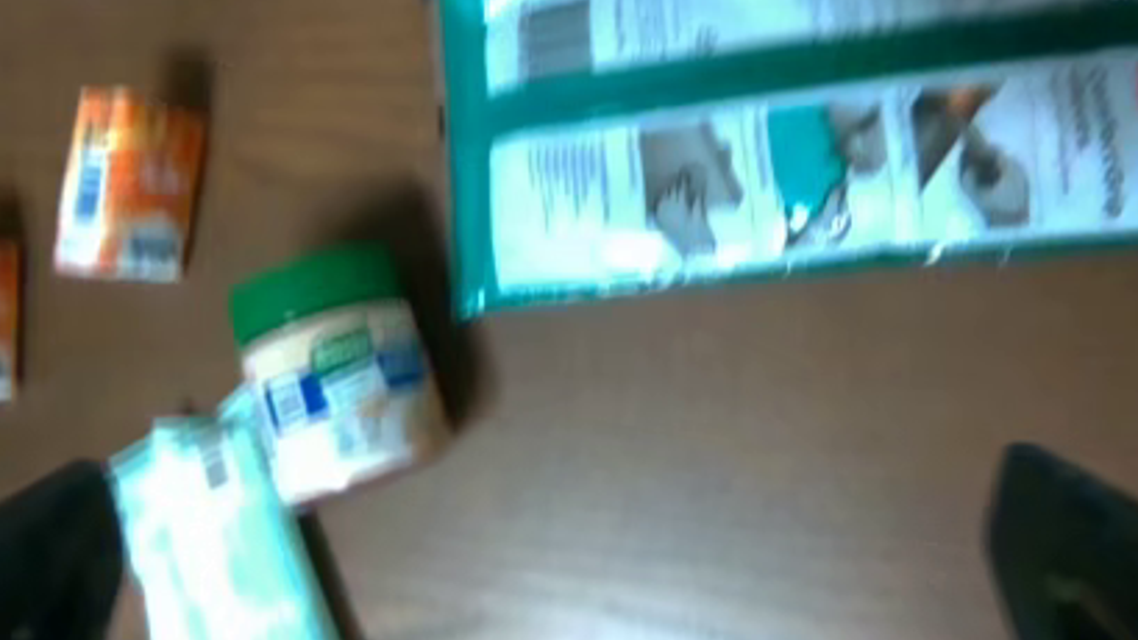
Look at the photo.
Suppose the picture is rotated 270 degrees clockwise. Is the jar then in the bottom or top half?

bottom

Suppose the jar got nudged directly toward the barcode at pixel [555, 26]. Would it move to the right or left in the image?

right

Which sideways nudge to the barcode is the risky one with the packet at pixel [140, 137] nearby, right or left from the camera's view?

left

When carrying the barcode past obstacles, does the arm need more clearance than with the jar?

no

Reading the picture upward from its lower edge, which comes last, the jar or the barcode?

the barcode

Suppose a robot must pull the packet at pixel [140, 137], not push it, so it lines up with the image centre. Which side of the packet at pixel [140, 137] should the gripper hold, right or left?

right

